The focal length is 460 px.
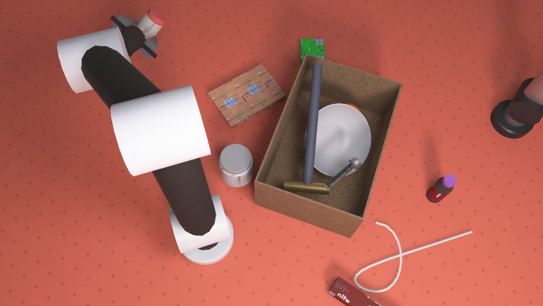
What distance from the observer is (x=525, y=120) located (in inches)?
48.01

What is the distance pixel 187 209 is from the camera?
85.5 cm

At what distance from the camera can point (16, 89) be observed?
4.360ft

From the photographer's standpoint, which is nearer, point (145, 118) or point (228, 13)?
point (145, 118)

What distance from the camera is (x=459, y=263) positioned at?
3.800 feet

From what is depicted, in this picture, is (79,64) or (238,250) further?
(238,250)

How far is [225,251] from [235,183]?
0.175m

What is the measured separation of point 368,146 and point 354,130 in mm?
58

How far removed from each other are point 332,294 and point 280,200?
25.8 centimetres

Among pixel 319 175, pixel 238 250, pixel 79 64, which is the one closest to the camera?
pixel 79 64

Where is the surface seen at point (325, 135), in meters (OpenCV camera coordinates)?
(0.143, -0.046, 1.226)

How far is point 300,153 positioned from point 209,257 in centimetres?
37.5

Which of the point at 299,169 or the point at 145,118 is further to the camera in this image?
the point at 299,169

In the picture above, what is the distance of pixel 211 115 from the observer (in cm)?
131.0

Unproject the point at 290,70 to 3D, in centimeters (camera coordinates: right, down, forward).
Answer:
(5.7, -24.6, 137.9)

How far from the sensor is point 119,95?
0.712 m

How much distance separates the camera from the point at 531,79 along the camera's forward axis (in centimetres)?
121.8

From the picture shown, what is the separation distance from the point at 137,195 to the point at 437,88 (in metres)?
0.912

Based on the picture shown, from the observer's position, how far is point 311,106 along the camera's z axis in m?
1.132

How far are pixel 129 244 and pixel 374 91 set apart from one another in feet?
2.459

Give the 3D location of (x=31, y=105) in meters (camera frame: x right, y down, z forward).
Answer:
(-0.683, -0.134, 1.309)

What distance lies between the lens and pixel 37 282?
1114 millimetres

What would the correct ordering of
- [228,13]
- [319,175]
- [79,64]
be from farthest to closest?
[228,13]
[319,175]
[79,64]
